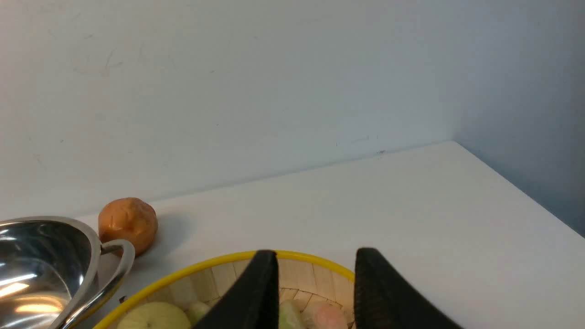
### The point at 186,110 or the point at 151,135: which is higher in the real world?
The point at 186,110

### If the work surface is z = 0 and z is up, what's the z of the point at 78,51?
21.5 cm

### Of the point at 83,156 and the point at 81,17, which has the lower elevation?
The point at 83,156

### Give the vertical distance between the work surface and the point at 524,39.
12.7 cm

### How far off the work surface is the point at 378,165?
0.0 cm

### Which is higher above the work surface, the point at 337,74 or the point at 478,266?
The point at 337,74

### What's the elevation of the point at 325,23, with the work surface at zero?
19.4 cm

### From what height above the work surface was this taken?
27.2 cm

